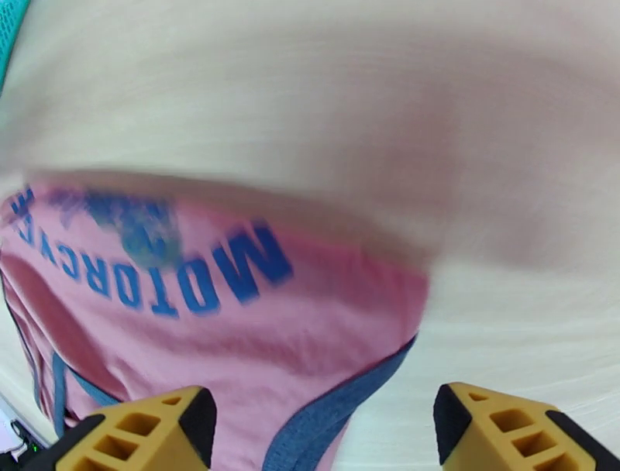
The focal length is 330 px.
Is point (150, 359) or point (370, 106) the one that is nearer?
point (370, 106)

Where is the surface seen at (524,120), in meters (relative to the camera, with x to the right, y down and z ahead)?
(0.094, -0.057, 0.119)

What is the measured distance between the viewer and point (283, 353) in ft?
0.462

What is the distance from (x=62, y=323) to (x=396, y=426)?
0.221m

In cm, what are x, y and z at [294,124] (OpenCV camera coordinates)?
(-1.1, -5.2, 13.7)

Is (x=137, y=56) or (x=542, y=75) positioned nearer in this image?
(x=542, y=75)

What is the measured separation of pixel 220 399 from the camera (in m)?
0.151

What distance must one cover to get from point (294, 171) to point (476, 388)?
0.365ft

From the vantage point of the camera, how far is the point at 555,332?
131mm

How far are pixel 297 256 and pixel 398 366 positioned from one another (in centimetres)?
6.7

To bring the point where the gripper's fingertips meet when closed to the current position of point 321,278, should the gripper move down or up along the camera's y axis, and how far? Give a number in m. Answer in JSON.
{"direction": "up", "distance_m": 0.034}

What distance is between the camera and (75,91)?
0.155 m

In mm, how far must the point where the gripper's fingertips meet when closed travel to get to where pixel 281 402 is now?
65

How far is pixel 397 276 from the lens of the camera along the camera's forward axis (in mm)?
137

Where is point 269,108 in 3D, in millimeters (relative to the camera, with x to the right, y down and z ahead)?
(-23, -61, 138)

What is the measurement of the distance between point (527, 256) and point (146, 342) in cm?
19.8

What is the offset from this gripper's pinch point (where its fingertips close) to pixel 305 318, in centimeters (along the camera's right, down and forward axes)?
(-0.8, -1.7, 4.7)

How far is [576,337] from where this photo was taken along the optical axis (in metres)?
0.129

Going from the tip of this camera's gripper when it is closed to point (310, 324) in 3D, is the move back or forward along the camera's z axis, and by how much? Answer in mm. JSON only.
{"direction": "forward", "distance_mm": 47}

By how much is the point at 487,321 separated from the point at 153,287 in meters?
0.163

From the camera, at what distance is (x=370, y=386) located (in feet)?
0.446

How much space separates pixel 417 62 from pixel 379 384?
0.146 meters

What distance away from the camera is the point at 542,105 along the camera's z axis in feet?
0.378

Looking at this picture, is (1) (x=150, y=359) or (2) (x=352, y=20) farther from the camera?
(1) (x=150, y=359)

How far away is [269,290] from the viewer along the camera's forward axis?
138mm
